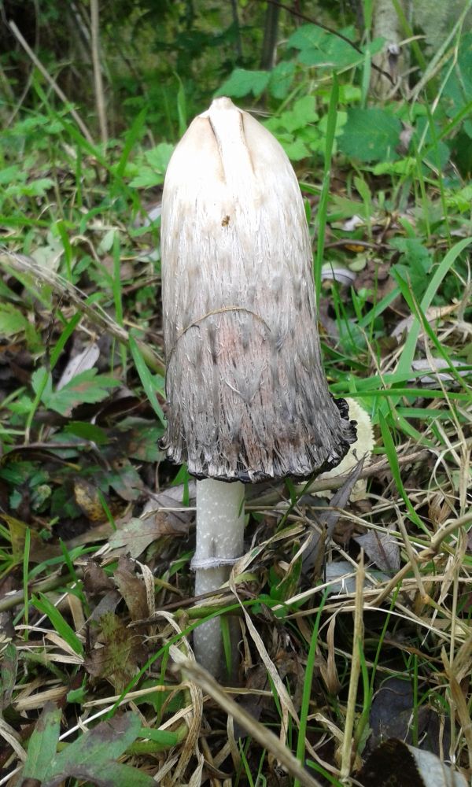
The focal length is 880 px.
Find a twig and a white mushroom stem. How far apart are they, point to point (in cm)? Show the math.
Twig: at (354, 673), depth ≈ 26.1 cm
White mushroom stem: at (215, 557), depth ≈ 34.0 cm
Gap in the image plane ≈ 4.7 cm
Depth gap = 34.0 − 26.1 = 7.9 cm
Straight-line distance = √(gap in the image plane² + depth gap²) = √(4.7² + 7.9²) = 9.2 cm
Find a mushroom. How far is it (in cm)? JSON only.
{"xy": [240, 334], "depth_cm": 27.9}
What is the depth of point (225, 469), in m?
0.28
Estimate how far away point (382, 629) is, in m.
0.33
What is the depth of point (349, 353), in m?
0.46
